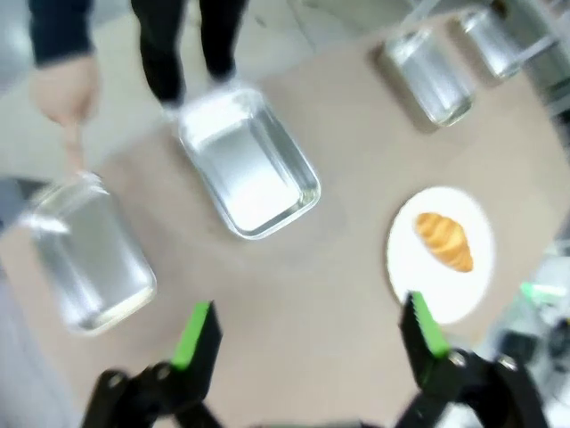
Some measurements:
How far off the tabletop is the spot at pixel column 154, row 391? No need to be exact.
0.34 m
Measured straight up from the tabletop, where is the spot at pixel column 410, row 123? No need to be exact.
0.00 m
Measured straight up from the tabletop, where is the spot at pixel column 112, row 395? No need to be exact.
0.35 m
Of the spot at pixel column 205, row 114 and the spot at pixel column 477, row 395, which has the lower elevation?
the spot at pixel column 205, row 114
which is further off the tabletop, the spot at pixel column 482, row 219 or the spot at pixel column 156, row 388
the spot at pixel column 156, row 388
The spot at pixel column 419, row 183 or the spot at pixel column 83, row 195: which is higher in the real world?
the spot at pixel column 83, row 195
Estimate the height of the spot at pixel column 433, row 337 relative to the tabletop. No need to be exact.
0.35 m
